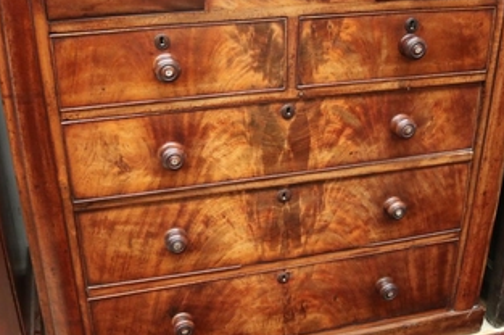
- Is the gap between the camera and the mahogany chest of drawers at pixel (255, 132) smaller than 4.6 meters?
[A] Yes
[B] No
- A
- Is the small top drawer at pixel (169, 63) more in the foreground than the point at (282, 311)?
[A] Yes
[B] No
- A
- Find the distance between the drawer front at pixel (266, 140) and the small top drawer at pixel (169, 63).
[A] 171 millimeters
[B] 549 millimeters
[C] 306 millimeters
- C
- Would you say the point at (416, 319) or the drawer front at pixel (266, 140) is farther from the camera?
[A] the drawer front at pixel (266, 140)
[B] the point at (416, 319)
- B
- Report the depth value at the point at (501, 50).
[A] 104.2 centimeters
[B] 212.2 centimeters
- B
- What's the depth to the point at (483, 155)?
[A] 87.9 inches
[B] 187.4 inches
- A
